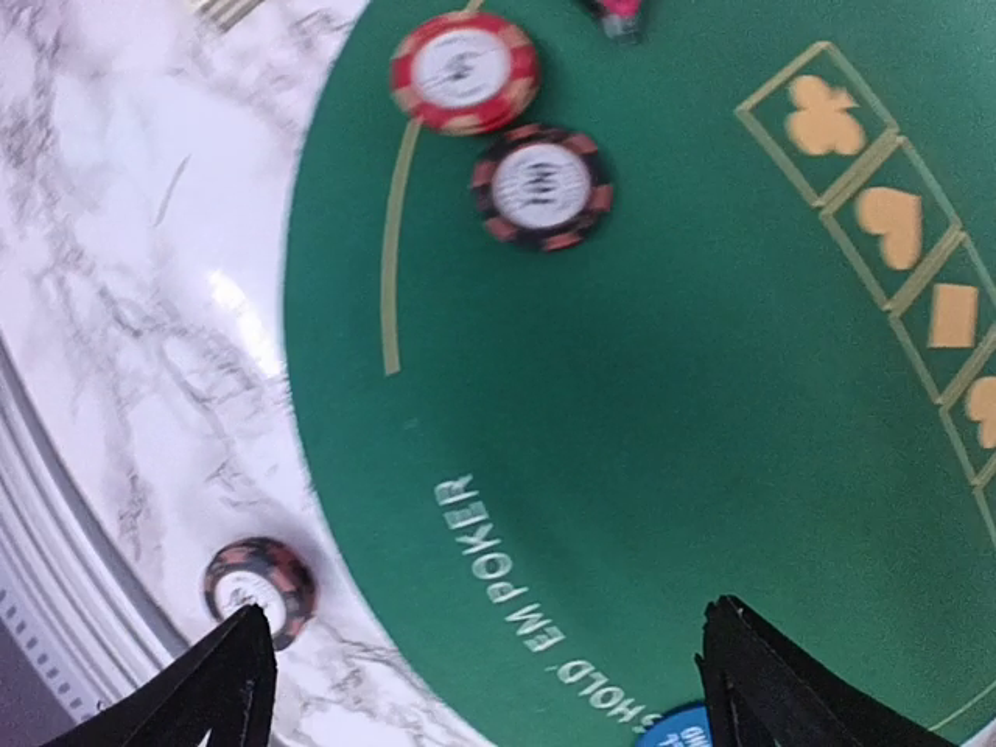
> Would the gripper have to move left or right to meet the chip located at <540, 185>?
Right
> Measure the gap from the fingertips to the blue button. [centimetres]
Around 13.4cm
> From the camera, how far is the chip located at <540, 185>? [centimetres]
Around 15.3cm
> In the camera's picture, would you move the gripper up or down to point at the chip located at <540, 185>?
Up
